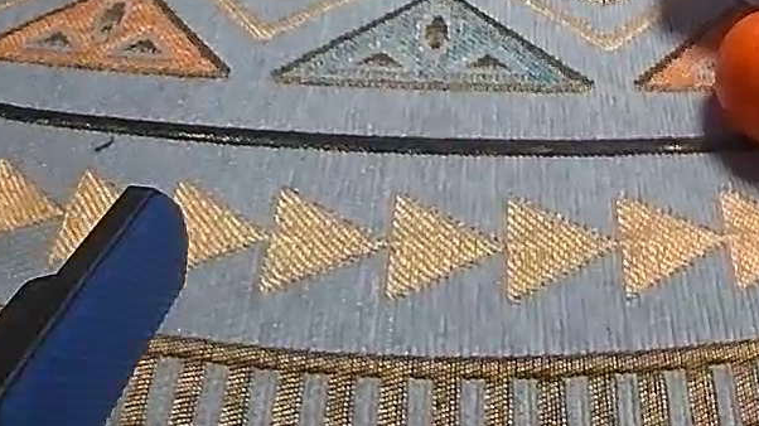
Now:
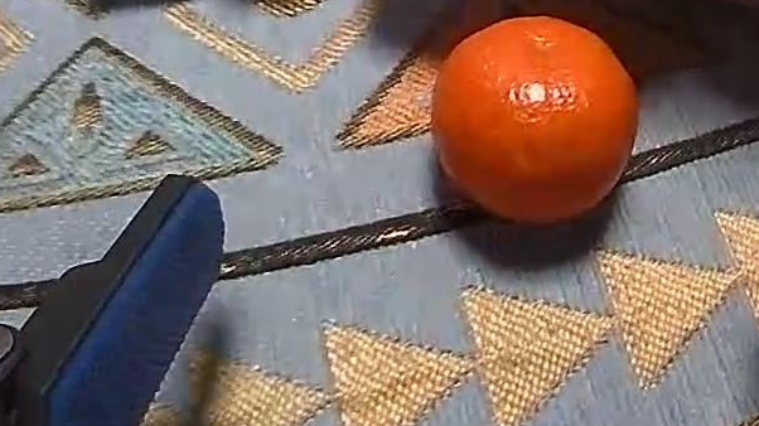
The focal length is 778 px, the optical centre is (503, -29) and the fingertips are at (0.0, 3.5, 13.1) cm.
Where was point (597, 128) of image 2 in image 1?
out of view
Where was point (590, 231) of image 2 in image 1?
out of view
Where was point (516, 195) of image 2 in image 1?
out of view
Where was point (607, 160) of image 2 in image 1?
out of view
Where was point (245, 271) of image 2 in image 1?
[559, 153]
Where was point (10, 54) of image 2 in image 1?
out of view
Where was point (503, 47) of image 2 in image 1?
out of view
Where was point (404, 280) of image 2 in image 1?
[677, 177]
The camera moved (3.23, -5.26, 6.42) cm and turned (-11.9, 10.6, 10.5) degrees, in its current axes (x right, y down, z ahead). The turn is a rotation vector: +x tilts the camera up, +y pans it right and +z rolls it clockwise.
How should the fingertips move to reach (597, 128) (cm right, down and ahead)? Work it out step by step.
Match in image 1: out of view, so can't triangulate
Depth by eye ≈ 13.2 cm
Right of the camera = (x - centre x) * depth / focal length = (597 - 503) * 13.2 / 778 = 1.6 cm
Down from the camera = (y - centre y) * depth / focal length = (128 - (-29)) * 13.2 / 778 = 2.7 cm
Offset = (right, down, depth) - fingertips = (1.6, 2.7, 13.2) - (0.0, 3.5, 13.1) = (1.6, -0.8, 0.1) cm
Would closing now pinch that exact spot? yes
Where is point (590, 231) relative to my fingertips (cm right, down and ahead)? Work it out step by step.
Match in image 1: out of view, so can't triangulate
Depth by eye ≈ 14.8 cm
Right of the camera ≈ 1.7 cm
Down from the camera ≈ 5.2 cm
Offset = (right, down, depth) - fingertips = (1.7, 5.2, 14.8) - (0.0, 3.5, 13.1) = (1.7, 1.7, 1.7) cm
Would closing now pinch that exact spot? no
